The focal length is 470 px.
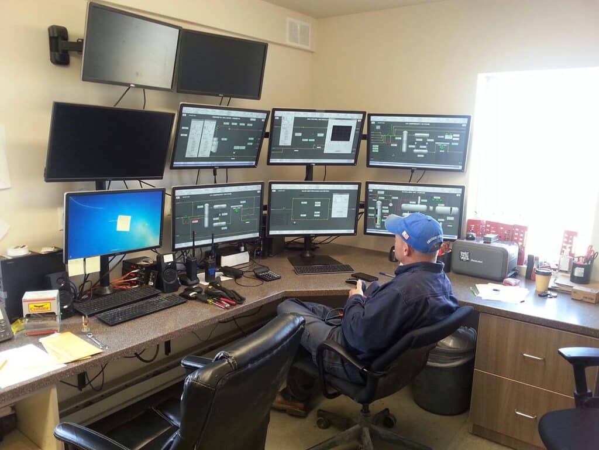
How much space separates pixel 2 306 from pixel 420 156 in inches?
93.7

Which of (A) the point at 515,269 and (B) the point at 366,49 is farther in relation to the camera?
(B) the point at 366,49

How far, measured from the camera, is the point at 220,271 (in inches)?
106

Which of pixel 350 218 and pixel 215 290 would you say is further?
pixel 350 218

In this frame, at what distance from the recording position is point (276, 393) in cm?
151

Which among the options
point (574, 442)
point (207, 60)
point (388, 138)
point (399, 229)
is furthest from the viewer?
point (388, 138)

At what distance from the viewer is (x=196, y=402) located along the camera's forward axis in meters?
1.15

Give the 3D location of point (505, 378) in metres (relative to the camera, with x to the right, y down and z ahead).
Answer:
(1.04, 0.77, 2.34)

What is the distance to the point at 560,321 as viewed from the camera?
2.15 metres

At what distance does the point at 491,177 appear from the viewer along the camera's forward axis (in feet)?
10.0

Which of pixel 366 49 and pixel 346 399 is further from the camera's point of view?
pixel 366 49

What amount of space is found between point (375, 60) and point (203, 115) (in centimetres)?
148

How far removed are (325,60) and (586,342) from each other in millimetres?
2577

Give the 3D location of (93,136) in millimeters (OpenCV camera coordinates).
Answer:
(-909, -392, 2057)

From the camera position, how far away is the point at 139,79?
227 cm

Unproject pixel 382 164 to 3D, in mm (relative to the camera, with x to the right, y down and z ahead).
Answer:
(550, -398, 3090)

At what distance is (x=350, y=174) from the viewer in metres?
3.55

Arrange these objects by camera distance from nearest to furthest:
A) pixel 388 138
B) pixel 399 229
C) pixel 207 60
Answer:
pixel 399 229 < pixel 207 60 < pixel 388 138

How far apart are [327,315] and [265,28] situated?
196cm

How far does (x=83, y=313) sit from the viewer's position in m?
1.98

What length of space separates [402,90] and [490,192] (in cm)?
92

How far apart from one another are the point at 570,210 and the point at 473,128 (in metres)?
0.77

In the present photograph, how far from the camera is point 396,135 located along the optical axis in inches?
118
